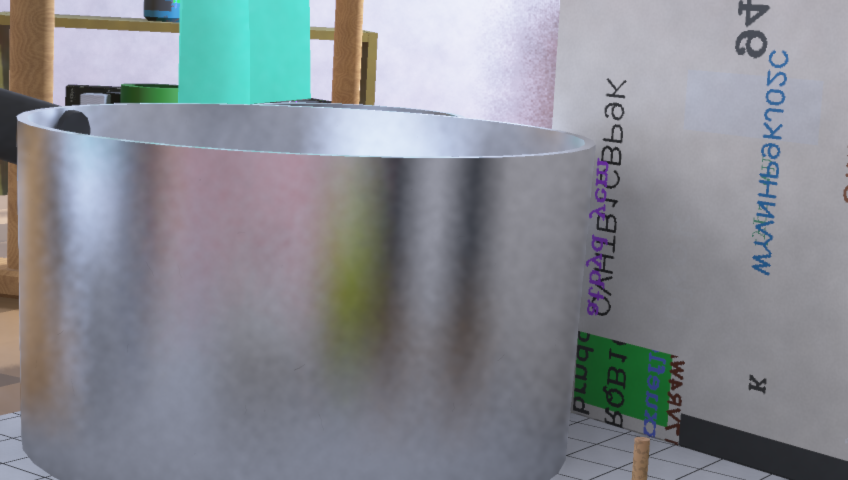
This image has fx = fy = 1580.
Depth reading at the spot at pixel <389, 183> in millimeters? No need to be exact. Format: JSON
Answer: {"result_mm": 392}
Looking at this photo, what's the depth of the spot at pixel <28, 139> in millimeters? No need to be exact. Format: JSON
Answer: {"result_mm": 429}
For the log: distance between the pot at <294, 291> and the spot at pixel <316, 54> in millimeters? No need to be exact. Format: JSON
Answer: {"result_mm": 2879}
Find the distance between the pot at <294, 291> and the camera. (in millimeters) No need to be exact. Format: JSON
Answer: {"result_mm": 393}
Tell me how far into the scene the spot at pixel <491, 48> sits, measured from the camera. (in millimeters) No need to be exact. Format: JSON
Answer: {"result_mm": 3299}
